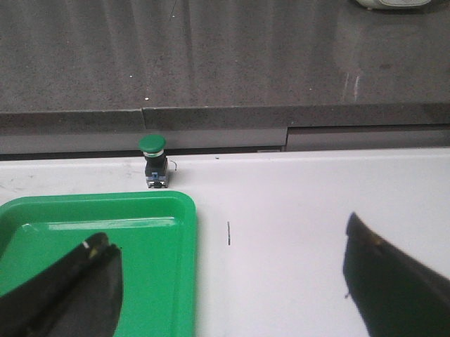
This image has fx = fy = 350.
Compared with the fingertips, the green button at (154, 161) sits off to the side by ten centimetres to the left.
The approach depth from the fingertips to the green button at (154, 161) is about thirty-six centimetres.
